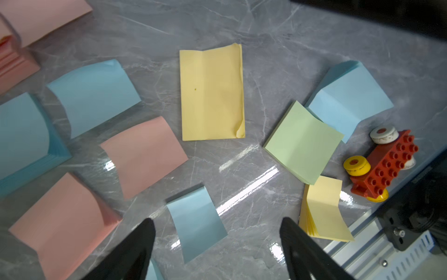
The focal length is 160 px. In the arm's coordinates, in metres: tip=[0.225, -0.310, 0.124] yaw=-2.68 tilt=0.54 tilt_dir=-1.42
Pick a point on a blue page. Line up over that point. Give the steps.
Blue page: pixel (195, 223)
Where the gripper would land: (203, 182)
Gap right in the picture ≈ -0.011 m
Gap up in the picture ≈ -0.042 m
Picture right, in the arm's axes = (cos(yaw), sin(yaw)) = (cos(-2.68), sin(-2.68)) = (-0.895, -0.445)
Picture up, in the arm's axes = (-sin(yaw), cos(yaw)) = (0.445, -0.895)
Move = gap right × picture right + gap up × picture up = -0.011 × (-0.895, -0.445) + (-0.042) × (0.445, -0.895) = (-0.009, 0.042) m
Target = tip + move = (0.225, -0.310) + (-0.009, 0.042) = (0.216, -0.268) m
Length of the move = √((-0.009)² + 0.042²) = 0.043 m
Lined up already (within 0.02 m)? 0.043 ≥ 0.02, so no
